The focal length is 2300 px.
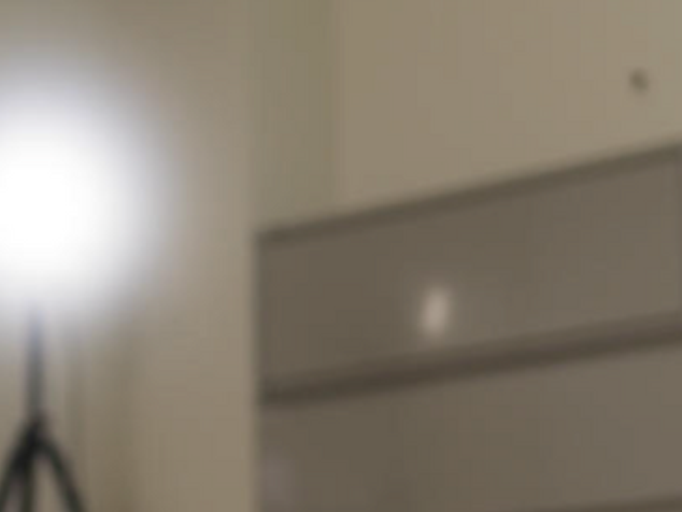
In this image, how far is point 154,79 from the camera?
4856mm

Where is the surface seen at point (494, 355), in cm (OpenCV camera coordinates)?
(26, 17, 402)

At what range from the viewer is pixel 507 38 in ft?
15.3

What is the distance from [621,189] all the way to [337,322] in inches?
24.4

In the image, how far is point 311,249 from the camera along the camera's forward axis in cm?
433

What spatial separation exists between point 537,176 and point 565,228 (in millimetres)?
102

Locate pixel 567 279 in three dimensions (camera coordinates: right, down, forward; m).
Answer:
(0.37, 0.04, 3.95)

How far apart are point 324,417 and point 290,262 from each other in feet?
1.03

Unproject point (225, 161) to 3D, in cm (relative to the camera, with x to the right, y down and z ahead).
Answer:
(-23, -19, 467)

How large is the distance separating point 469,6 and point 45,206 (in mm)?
938

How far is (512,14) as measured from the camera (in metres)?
4.66

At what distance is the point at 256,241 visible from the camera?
14.6 feet

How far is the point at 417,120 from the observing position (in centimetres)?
475

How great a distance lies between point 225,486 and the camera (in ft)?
14.9

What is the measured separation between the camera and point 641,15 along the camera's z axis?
14.7ft

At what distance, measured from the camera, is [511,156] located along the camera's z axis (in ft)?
15.1

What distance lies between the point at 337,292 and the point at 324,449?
0.29 metres

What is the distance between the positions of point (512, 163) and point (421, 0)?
0.44 metres
